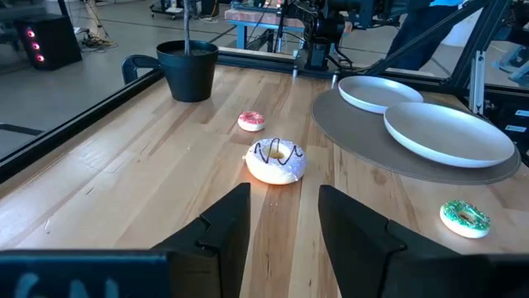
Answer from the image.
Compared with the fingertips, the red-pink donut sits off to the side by 40 mm left.
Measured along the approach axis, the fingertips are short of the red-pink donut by 381 mm.
